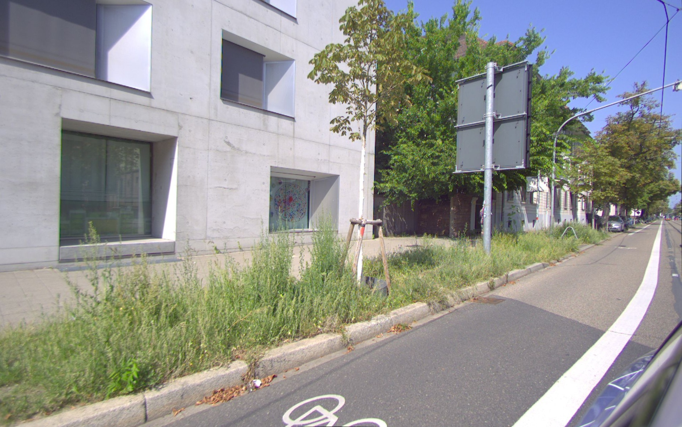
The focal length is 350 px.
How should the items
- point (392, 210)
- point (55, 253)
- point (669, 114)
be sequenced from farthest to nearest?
point (669, 114), point (392, 210), point (55, 253)

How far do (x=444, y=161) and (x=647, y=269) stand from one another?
7.63 metres

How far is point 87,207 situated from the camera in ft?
30.0

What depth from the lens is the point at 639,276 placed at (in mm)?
8761

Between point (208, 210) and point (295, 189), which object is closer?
point (208, 210)

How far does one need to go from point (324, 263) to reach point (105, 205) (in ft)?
19.9

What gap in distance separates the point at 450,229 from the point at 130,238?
14284 mm

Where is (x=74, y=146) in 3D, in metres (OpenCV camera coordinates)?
(-6.67, -1.55, 8.97)

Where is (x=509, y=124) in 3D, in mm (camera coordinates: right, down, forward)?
(5433, -2548, 11033)

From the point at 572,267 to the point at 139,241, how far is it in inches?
469

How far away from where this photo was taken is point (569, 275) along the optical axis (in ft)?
29.1

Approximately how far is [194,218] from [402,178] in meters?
10.00

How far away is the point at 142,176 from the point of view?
400 inches

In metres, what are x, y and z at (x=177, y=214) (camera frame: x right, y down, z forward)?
(-4.21, 0.14, 9.34)

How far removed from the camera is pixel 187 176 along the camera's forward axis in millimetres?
9481

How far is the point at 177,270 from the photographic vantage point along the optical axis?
758cm

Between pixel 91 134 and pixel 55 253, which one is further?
pixel 91 134

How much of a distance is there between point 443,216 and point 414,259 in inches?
430

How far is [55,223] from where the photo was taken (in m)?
7.47

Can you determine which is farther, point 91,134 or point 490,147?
point 490,147

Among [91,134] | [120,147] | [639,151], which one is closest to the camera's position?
[91,134]

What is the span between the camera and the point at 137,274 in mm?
7227

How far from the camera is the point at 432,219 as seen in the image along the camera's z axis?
18884 millimetres
